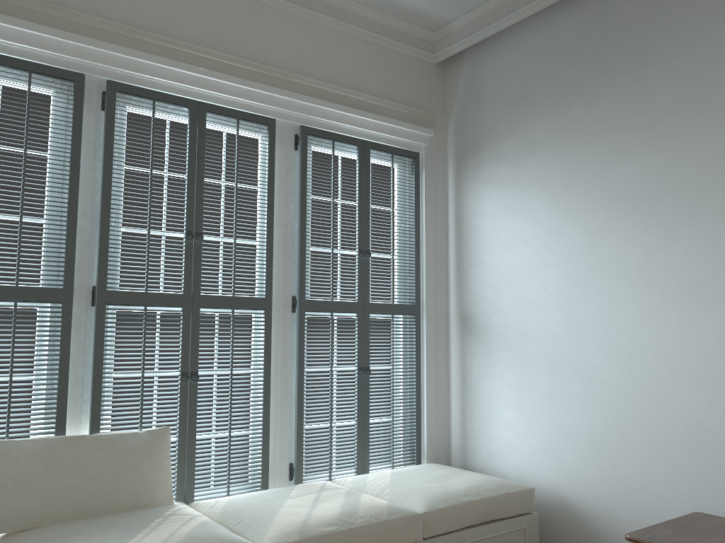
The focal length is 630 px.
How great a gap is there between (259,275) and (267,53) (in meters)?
1.21

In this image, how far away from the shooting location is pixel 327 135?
3.55 m

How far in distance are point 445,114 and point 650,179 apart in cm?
155

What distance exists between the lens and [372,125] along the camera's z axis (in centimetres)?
377

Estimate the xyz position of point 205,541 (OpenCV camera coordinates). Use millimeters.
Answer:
(-564, 971, 2257)

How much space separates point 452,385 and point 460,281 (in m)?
0.66

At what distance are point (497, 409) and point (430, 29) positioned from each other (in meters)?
2.40

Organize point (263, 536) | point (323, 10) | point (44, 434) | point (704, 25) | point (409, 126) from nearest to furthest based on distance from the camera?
1. point (263, 536)
2. point (44, 434)
3. point (704, 25)
4. point (323, 10)
5. point (409, 126)

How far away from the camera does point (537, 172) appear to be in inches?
138

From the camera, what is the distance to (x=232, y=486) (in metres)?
3.05

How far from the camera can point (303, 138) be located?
3.45 meters

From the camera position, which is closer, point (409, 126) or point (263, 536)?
point (263, 536)

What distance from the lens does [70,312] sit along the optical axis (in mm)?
2682

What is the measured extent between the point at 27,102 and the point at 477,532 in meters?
2.78

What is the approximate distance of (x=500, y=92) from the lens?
376cm

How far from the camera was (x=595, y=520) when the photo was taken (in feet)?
10.1

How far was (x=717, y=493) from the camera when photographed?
8.61ft

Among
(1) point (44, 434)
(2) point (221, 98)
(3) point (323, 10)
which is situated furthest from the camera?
(3) point (323, 10)

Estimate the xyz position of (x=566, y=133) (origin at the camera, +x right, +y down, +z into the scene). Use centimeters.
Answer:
(109, -74, 336)

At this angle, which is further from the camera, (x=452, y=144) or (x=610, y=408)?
(x=452, y=144)

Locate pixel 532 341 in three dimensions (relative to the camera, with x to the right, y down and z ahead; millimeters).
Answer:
(934, 386, 3445)

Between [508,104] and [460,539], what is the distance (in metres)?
2.39

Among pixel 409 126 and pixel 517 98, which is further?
pixel 409 126
